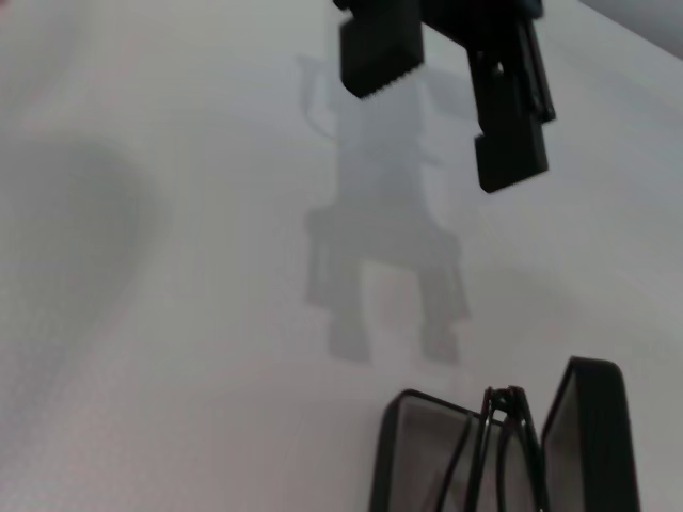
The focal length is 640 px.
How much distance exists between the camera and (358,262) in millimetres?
385

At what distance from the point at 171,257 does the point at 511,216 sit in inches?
9.55

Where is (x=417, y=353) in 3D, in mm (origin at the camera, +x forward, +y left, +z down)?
(367, -39, 55)

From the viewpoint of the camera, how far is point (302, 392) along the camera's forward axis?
1.082 feet

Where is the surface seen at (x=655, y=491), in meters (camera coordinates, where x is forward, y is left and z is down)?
(0.380, -0.179, 0.136)

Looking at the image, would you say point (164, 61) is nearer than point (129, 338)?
No

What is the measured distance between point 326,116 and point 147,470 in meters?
0.257

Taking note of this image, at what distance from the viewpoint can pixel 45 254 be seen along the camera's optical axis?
0.320 metres

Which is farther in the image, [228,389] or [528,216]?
[528,216]

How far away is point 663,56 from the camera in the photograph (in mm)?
679

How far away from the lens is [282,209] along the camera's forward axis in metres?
0.386

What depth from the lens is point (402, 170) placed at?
44.2cm

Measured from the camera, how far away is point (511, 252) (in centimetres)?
44.1

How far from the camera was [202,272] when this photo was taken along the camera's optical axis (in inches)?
13.57

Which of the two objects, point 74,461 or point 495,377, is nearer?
point 74,461

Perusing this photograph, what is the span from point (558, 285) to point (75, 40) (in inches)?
13.66

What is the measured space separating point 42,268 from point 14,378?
56 mm

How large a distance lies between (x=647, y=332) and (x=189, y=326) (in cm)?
31.5

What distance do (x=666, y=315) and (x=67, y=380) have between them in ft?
1.310

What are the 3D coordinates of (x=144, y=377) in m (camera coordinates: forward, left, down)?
(0.307, 0.096, 0.056)

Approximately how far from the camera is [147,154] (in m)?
0.371
